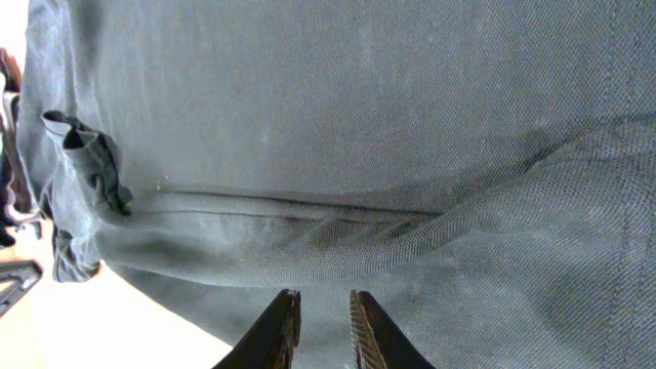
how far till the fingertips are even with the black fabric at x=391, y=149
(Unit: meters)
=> I'd say 0.060 meters.
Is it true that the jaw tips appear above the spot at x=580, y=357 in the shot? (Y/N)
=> Y.
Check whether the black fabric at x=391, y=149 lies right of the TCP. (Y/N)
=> Y
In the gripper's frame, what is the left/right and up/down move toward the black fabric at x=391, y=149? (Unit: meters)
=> It's 0.027 meters to the right and 0.027 meters up.
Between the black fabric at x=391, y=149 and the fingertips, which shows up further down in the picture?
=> In the picture, the fingertips appear further down.
